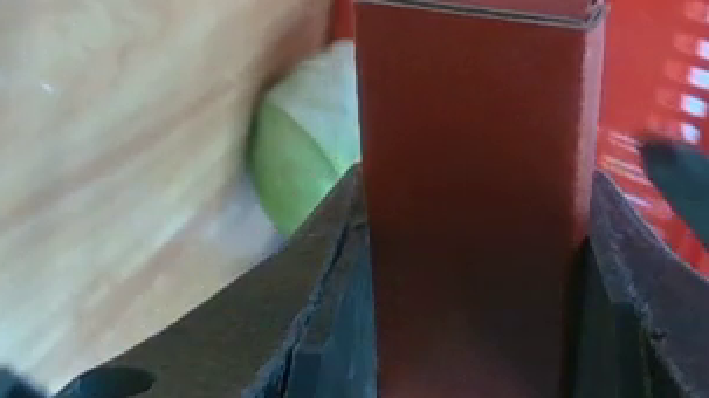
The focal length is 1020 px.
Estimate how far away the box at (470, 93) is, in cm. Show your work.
Physical span ≈ 2.5 cm
Edges: (359, 89), (598, 99)
Span in pixels = √((598 − 359)² + (99 − 89)²) = 239 px
Depth = focal length × physical span ÷ span in pixels = 1020 × 2.5 ÷ 239 = 10.7 cm
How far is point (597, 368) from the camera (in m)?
0.10
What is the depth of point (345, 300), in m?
0.10
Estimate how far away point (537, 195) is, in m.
0.11
